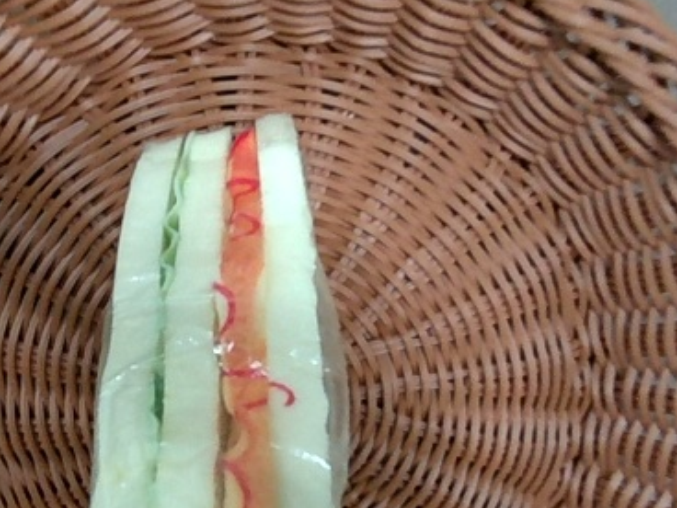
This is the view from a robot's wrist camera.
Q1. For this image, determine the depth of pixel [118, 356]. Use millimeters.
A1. 160 millimeters

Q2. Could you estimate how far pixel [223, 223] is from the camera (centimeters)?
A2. 18.0 centimeters

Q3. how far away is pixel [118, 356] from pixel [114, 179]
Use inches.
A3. 3.1 inches

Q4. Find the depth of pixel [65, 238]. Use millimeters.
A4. 222 millimeters

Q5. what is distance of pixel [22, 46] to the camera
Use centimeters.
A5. 19.1 centimeters

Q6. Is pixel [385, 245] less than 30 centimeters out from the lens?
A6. yes

